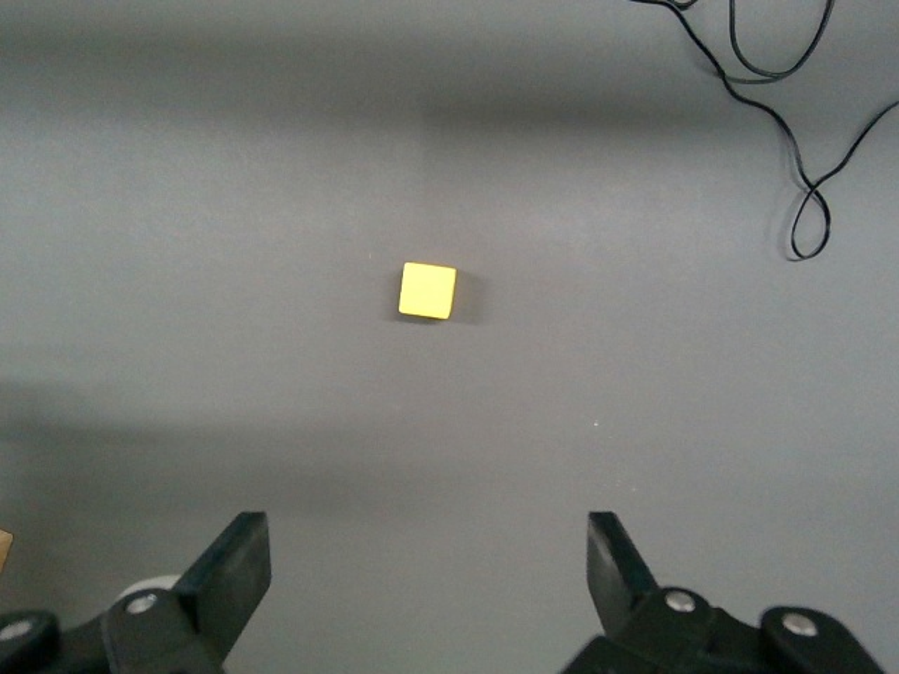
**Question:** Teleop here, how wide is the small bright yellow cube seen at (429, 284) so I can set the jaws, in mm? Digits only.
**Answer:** 50

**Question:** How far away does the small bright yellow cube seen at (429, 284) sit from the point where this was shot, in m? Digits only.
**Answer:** 0.541

